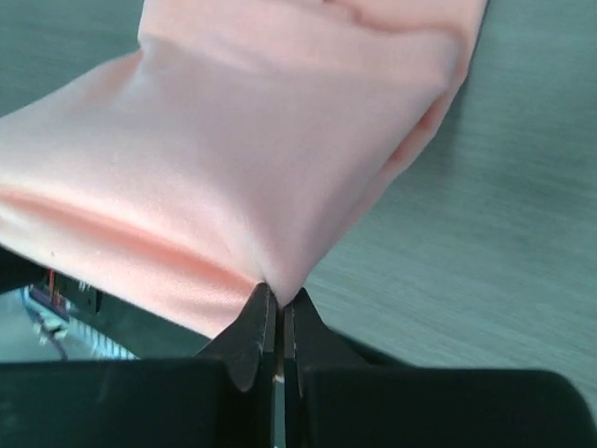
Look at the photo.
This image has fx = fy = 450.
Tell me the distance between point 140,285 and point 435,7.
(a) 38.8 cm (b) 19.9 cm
b
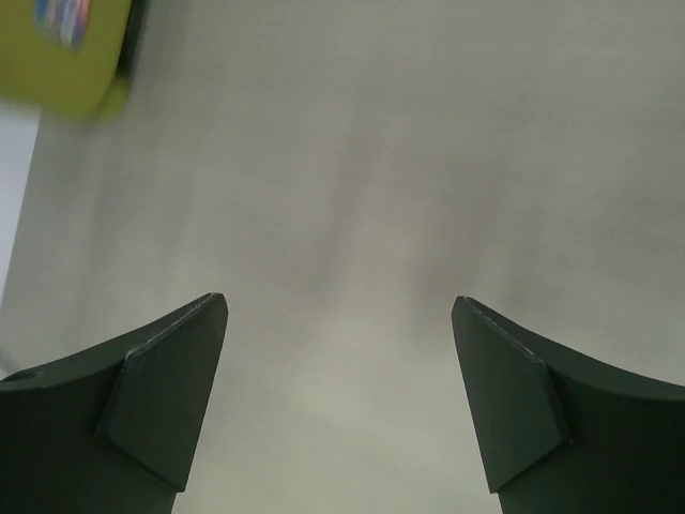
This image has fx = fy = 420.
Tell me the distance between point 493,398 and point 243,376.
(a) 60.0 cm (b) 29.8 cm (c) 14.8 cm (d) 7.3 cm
b
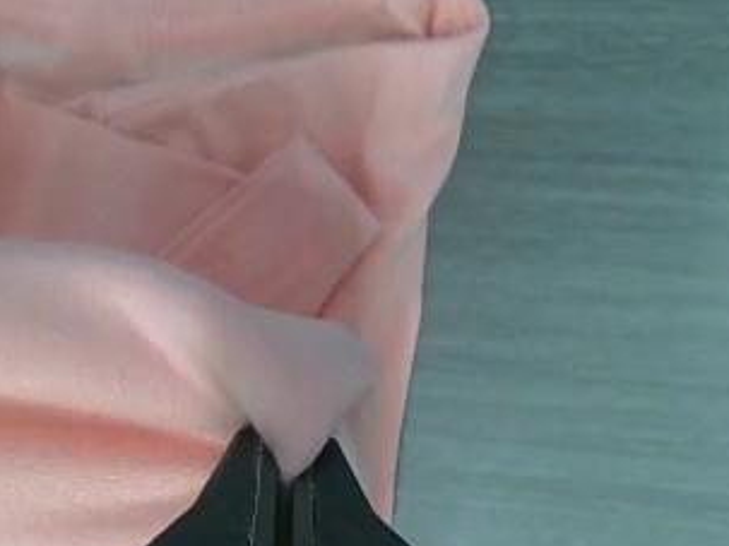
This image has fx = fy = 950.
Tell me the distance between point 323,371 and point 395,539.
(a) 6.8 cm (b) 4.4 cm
b
